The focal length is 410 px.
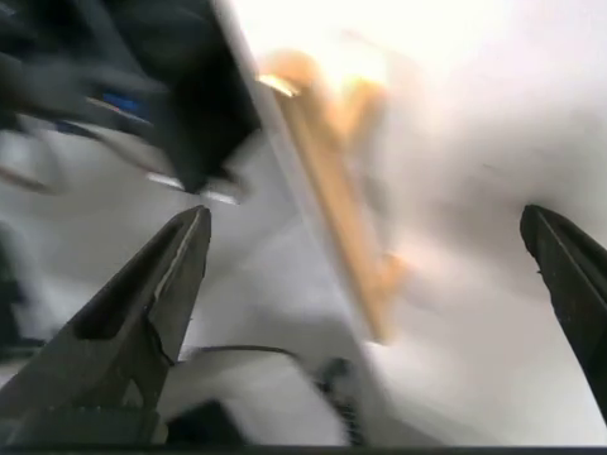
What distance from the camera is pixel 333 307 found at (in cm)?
83.3

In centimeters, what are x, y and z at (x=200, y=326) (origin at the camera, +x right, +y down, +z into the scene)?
(-21.5, 21.0, 90.2)

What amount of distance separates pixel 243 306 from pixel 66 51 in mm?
748

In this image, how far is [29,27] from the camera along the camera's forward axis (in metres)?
0.198

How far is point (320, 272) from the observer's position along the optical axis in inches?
34.81

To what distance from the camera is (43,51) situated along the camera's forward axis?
201mm

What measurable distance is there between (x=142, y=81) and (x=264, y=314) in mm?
728

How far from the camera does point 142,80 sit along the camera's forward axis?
0.620 feet

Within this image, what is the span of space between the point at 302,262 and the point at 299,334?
15.9cm

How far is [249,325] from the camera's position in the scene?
2.861 ft

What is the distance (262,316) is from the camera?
874 millimetres

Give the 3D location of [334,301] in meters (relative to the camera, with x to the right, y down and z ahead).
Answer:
(0.064, 0.149, 0.839)

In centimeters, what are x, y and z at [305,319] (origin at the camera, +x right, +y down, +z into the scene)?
(0.5, 18.4, 83.9)

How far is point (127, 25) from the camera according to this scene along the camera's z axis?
0.183 meters

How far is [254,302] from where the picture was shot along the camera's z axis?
2.941 ft
